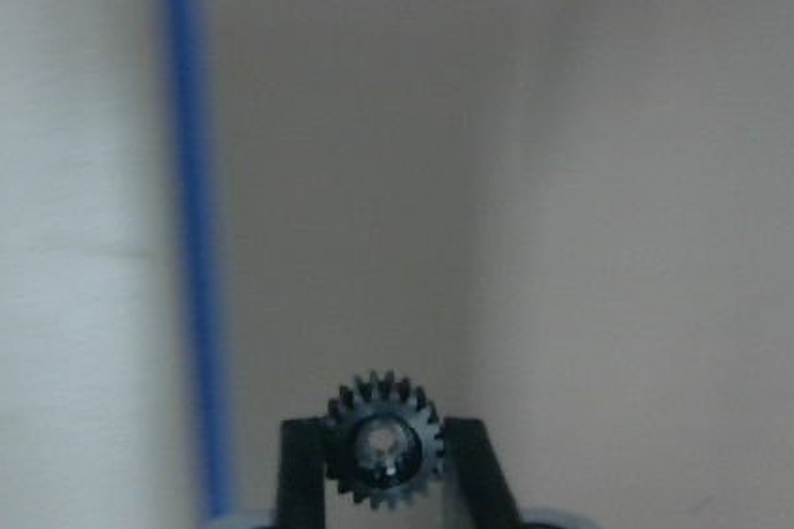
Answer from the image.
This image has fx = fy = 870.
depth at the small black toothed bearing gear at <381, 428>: 6 in
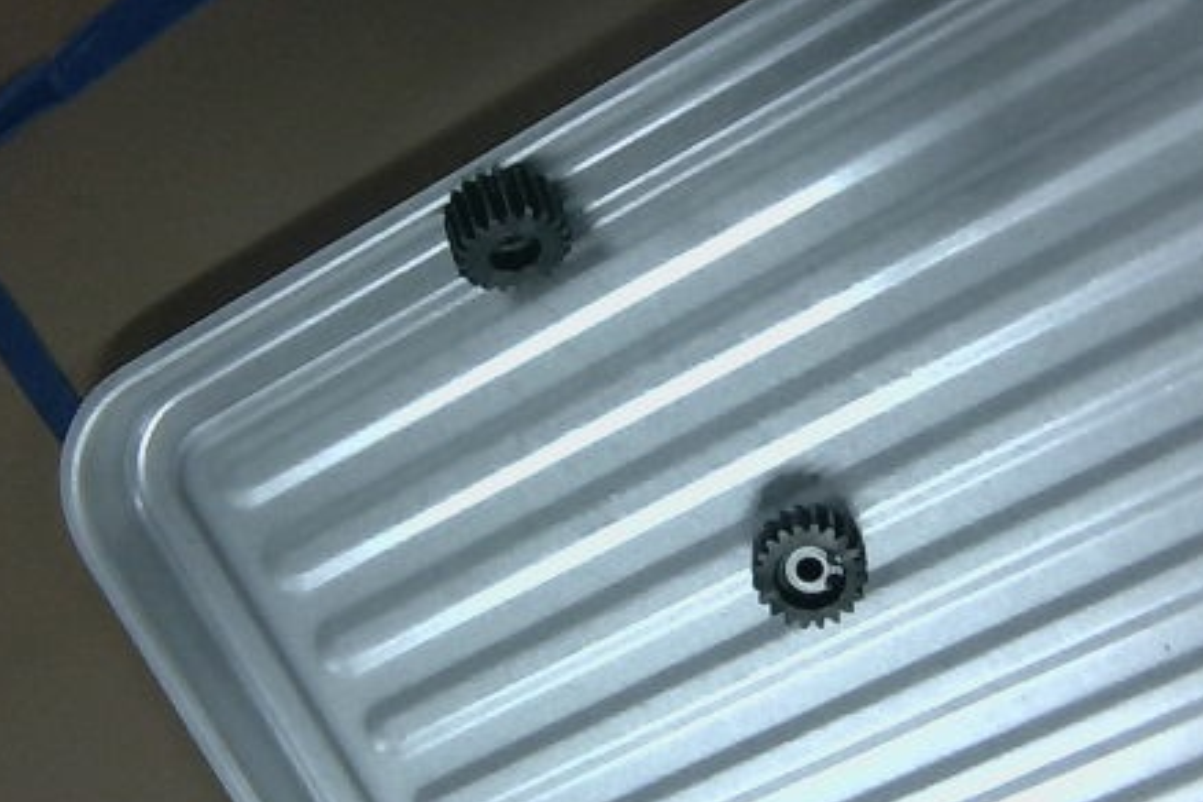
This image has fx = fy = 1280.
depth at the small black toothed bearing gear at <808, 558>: 10 in
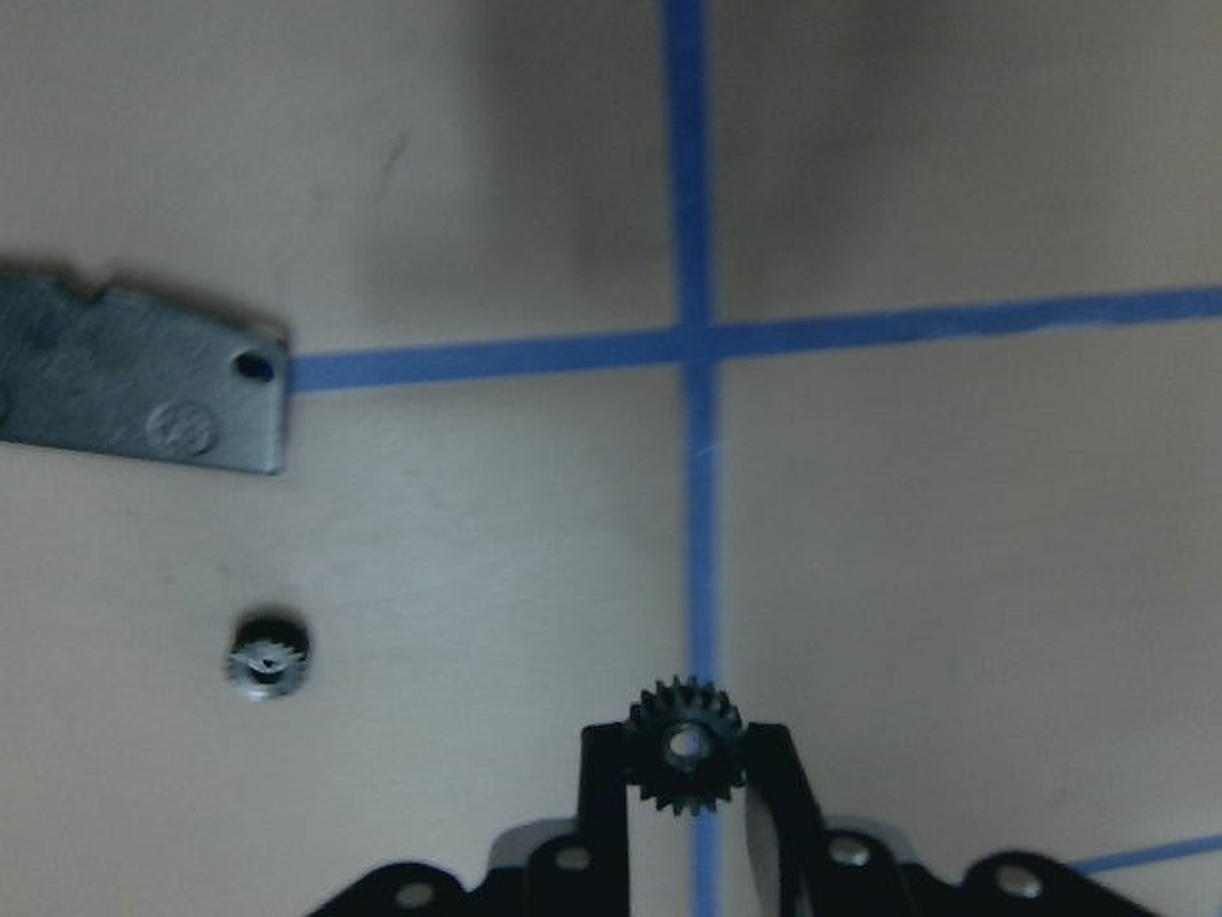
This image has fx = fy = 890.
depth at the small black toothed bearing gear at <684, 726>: 6 in
